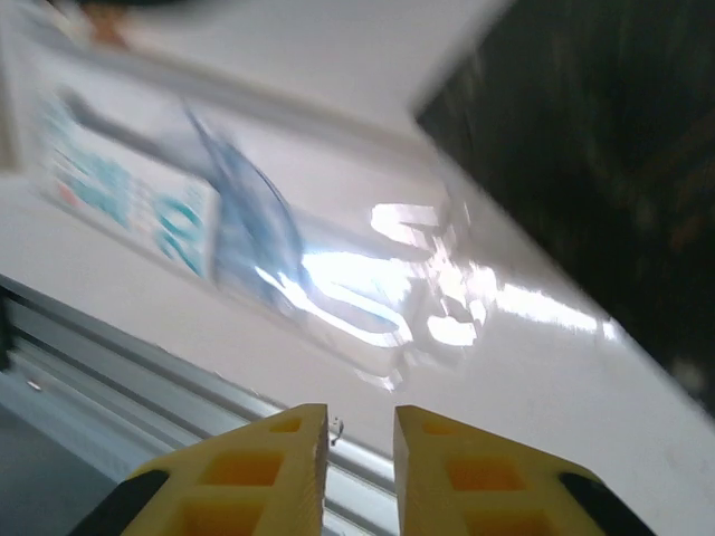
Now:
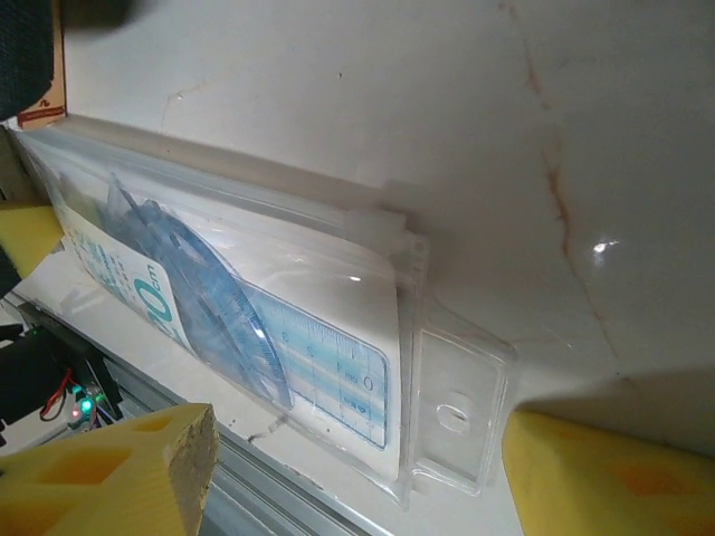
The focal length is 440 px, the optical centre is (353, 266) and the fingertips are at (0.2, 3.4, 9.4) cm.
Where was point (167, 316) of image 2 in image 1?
[193, 236]
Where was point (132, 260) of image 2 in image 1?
[169, 182]
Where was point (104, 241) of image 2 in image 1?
[133, 163]
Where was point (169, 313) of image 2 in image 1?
[199, 233]
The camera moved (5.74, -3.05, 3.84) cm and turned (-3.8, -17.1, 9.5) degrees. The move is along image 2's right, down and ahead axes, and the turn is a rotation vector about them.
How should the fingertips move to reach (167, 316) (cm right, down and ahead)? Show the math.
In image 1: (193, 236)
Lens distortion: small
Without the rotation = (193, 236) rotated by (3.8, 17.1, -9.5) degrees = (325, 224)
Parallax in x = 325 - 167 = 158 px
Pixels from centre = 325 - 353 = -28 px
Depth = (focal length × move right - pixels from centre × move ahead) / parallax = (440 × 5.74 - (-28) × 3.84) / 158 = (2525.6 - (-107.52)) / 158 = 2633.12 / 158 = 16.7 cm
Right of the camera = (x - centre x) × depth / focal length = (167 - 353) × 16.7 / 440 = -7.1 cm
Down from the camera = (y - centre y) × depth / focal length = (316 - 266) × 16.7 / 440 = 1.9 cm
From the fingertips = (right, down, depth) - fingertips = (-7.1, 1.9, 16.7) - (0.2, 3.4, 9.4) = (-7.3, -1.5, 7.3) cm
If I closed now, would that point be between the fingertips? no
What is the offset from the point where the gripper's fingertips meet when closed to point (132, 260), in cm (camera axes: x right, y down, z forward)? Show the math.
In image 1: (169, 182)
Lens distortion: small
Without the rotation = (169, 182) rotated by (3.8, 17.1, -9.5) degrees = (295, 178)
Parallax in x = 295 - 132 = 163 px
Pixels from centre = 295 - 353 = -58 px
Depth = (focal length × move right - pixels from centre × move ahead) / parallax = (440 × 5.74 - (-58) × 3.84) / 163 = (2525.6 - (-222.72)) / 163 = 2748.32 / 163 = 16.9 cm
Right of the camera = (x - centre x) × depth / focal length = (132 - 353) × 16.9 / 440 = -8.5 cm
Down from the camera = (y - centre y) × depth / focal length = (260 - 266) × 16.9 / 440 = -0.2 cm
From the fingertips = (right, down, depth) - fingertips = (-8.5, -0.2, 16.9) - (0.2, 3.4, 9.4) = (-8.7, -3.6, 7.5) cm
If I closed now, would that point be between the fingertips? no
